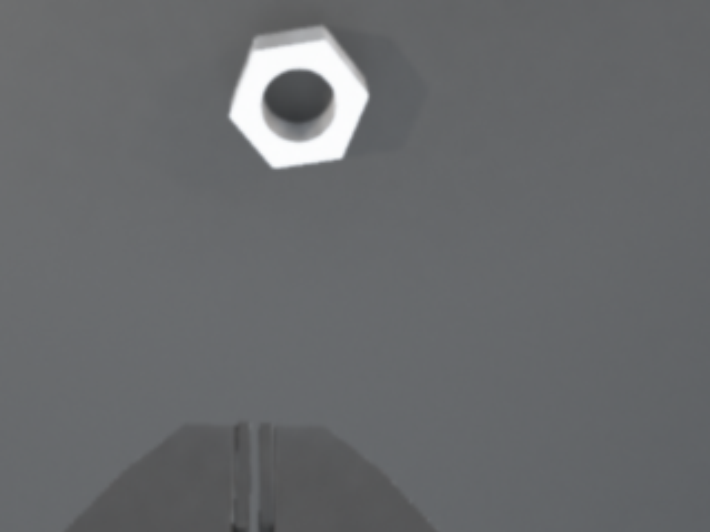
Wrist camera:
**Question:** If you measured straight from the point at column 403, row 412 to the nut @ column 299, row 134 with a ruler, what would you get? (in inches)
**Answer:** About 3.3 inches.

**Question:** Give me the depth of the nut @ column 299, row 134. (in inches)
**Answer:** About 9.3 inches.

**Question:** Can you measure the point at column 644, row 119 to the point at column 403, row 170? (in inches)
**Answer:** About 2.2 inches.

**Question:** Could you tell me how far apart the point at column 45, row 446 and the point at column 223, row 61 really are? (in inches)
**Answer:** About 4.6 inches.

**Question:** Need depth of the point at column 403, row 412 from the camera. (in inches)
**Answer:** About 11.0 inches.

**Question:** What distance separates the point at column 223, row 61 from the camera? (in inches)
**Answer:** About 9.3 inches.

